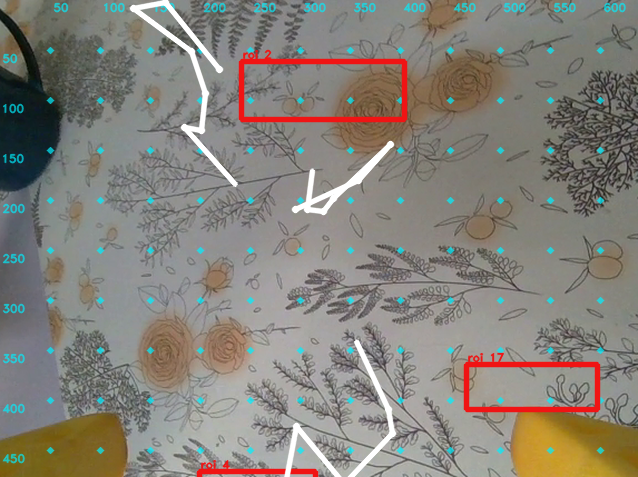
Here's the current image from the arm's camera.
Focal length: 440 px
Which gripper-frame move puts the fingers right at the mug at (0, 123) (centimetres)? 20.2 cm left, 3.8 cm up, 22.3 cm forward
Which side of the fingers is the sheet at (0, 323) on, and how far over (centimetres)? 23.1 cm left
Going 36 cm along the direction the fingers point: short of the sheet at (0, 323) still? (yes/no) No
